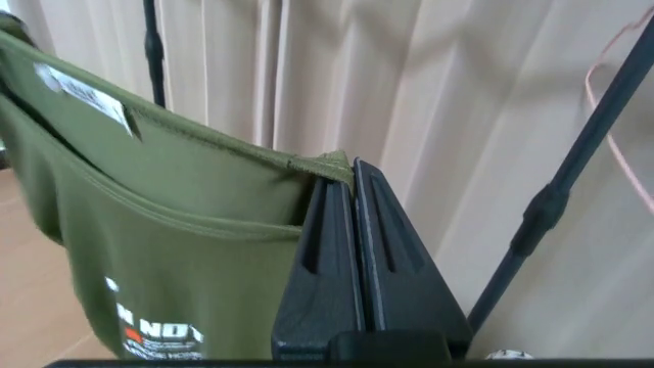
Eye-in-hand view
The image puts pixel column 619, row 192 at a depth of 52.8 cm.
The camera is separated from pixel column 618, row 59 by 46.0 cm.
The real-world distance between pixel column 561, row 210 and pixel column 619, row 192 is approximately 27.8 cm.
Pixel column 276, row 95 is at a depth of 78.5 cm.
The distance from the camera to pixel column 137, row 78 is 114.5 cm.
